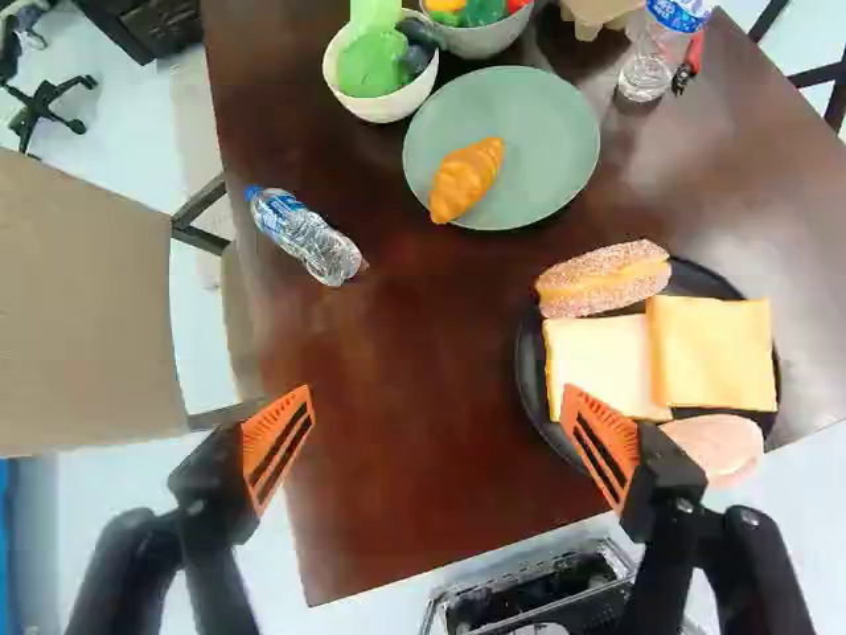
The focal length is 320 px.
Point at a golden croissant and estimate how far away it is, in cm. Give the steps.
Pixel: (465, 175)
Edge pixels: (442, 223), (484, 139)
Span in pixels = √((484 − 442)² + (223 − 139)²) = 94 px
Actual span ≈ 12.0 cm
Depth = focal length × actual span ÷ span in pixels = 320 × 12.0 ÷ 94 = 40.9 cm
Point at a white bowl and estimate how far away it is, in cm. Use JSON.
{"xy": [386, 109], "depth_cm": 43.0}
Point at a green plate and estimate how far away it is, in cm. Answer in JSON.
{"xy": [521, 105], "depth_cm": 43.5}
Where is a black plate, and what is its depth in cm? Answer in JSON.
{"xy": [692, 281], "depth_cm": 34.2}
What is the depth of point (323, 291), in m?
0.420
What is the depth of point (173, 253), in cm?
139.4
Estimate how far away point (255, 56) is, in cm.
55.5
